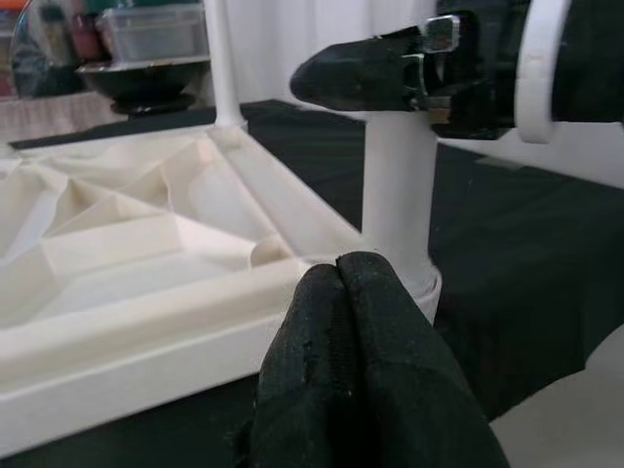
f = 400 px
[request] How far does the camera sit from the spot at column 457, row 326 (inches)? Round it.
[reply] 10 inches
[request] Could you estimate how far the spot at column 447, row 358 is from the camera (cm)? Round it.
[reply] 6 centimeters
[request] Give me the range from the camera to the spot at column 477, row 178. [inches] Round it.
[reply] 18 inches
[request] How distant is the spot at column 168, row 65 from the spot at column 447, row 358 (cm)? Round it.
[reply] 106 centimeters
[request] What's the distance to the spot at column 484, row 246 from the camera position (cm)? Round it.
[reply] 33 centimeters
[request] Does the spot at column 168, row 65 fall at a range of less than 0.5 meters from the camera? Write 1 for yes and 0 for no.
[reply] 0
